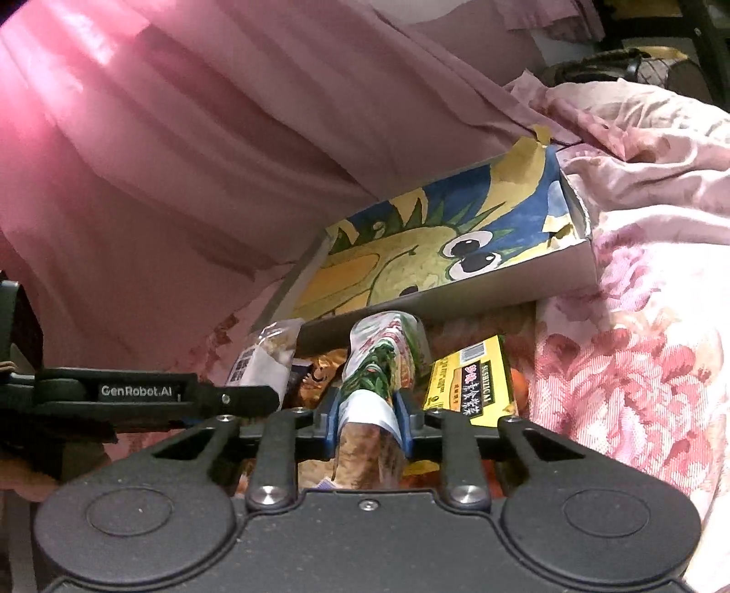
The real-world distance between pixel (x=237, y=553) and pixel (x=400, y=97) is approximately 0.606 m.
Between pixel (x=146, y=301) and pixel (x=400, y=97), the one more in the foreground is pixel (x=400, y=97).
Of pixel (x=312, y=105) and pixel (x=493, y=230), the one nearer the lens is pixel (x=493, y=230).
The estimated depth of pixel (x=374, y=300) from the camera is 0.340 m.
